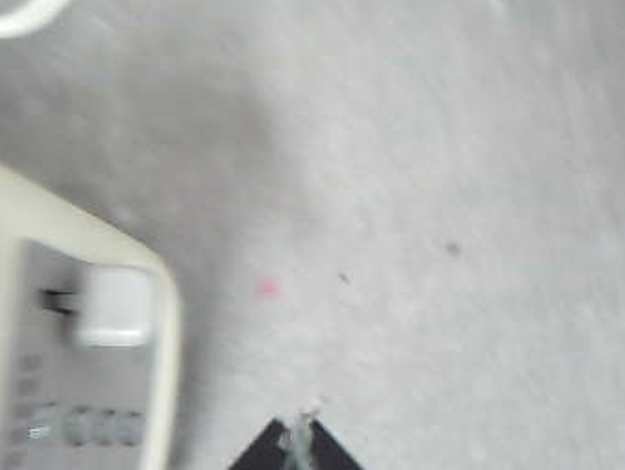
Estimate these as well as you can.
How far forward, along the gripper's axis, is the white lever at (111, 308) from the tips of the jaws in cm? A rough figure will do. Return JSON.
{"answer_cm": 13}

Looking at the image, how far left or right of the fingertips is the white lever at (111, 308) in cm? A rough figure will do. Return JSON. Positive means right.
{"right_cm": -6}

